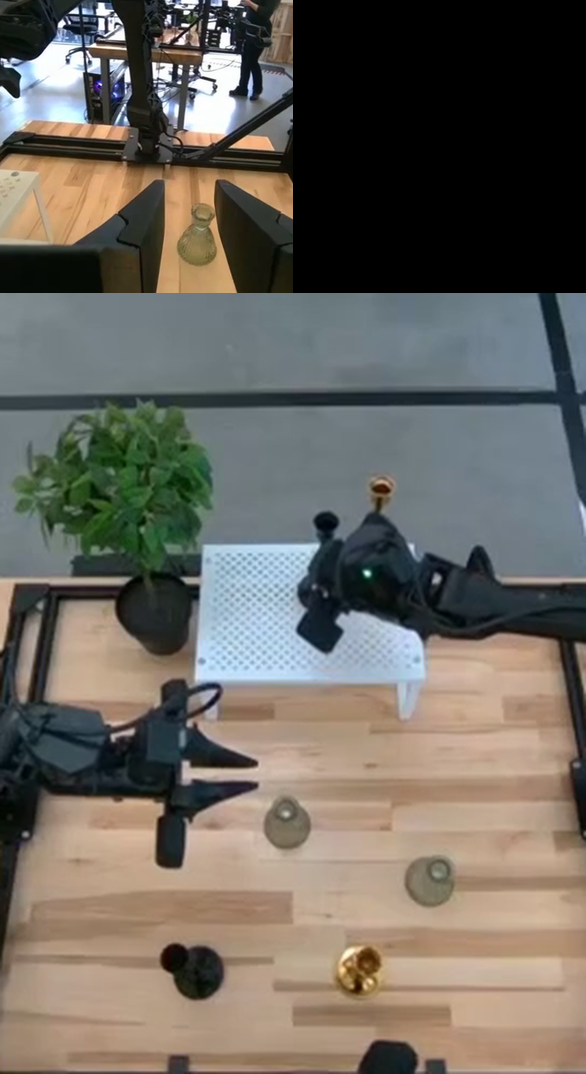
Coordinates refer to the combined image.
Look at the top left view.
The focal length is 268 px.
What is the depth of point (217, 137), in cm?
85.3
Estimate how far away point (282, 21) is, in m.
4.530
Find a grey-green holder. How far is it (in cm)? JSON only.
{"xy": [198, 236], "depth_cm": 46.6}
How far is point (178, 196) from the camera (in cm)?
61.7
